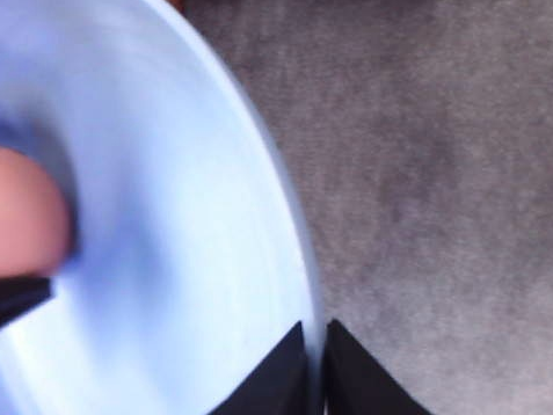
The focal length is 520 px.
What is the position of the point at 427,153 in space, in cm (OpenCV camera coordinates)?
(6.1, -2.2, 20.8)

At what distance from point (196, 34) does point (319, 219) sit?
14.2 centimetres

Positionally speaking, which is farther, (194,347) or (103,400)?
(103,400)

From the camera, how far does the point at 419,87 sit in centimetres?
21.2

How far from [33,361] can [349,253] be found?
0.13 metres

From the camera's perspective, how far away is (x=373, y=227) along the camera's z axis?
0.22 metres

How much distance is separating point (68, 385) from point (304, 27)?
7.24 inches

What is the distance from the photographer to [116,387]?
184mm

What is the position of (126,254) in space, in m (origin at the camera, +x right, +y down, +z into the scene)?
(-0.050, 0.016, 0.180)

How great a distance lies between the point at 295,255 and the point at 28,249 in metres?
0.10

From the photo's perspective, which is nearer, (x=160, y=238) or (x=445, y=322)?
(x=160, y=238)

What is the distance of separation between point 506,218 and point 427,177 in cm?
3.5

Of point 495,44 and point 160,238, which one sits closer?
point 160,238

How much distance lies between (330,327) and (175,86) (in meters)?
0.07

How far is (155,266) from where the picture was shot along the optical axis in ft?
0.56

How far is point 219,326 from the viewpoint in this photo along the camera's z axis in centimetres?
15.3

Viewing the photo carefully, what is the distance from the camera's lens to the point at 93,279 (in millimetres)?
191

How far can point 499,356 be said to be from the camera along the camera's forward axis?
18.4 centimetres

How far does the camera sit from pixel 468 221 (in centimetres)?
19.5

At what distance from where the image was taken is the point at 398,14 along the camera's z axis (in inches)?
8.68

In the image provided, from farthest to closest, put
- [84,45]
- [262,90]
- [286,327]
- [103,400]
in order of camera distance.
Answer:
[262,90] → [103,400] → [84,45] → [286,327]

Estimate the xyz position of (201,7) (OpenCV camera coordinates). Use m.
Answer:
(-0.042, -0.113, 0.302)

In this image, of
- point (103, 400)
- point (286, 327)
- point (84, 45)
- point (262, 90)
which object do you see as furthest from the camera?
point (262, 90)
